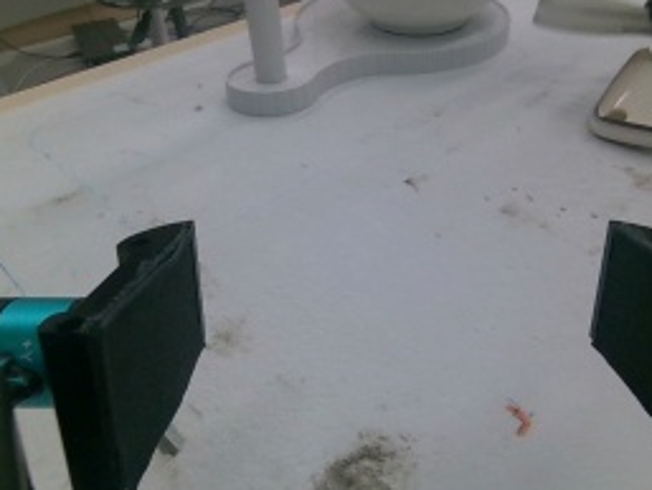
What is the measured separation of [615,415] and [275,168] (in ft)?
0.662

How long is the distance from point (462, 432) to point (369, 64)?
0.923 feet

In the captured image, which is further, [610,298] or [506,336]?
[506,336]

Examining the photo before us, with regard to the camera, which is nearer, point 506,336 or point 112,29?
point 506,336

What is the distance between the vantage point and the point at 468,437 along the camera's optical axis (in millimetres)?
175

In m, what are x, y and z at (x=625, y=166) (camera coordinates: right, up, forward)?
(0.160, 0.042, 0.287)

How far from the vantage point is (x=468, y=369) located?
194 mm

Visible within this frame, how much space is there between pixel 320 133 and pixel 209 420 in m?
0.194

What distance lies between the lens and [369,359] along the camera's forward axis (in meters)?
0.201

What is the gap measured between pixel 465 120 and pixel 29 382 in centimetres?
30.1

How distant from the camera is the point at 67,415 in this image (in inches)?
2.81

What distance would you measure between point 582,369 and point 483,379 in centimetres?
3.6

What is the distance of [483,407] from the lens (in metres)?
0.182

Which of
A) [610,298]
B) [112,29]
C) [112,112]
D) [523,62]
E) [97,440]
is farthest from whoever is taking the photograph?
[112,29]

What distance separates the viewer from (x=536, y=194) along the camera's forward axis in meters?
0.272

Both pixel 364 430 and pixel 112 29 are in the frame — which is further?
pixel 112 29

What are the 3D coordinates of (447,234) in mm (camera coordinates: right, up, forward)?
(56, 5, 252)

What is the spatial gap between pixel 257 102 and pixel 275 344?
0.190 metres

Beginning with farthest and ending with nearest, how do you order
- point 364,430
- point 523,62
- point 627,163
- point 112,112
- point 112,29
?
1. point 112,29
2. point 523,62
3. point 112,112
4. point 627,163
5. point 364,430

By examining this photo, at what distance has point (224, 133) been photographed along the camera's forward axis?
338mm

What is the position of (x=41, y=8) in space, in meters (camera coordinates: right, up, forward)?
(-0.871, 0.724, 1.726)

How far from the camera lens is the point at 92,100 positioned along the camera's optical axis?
38.3 centimetres

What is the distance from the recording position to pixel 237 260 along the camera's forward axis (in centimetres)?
24.7
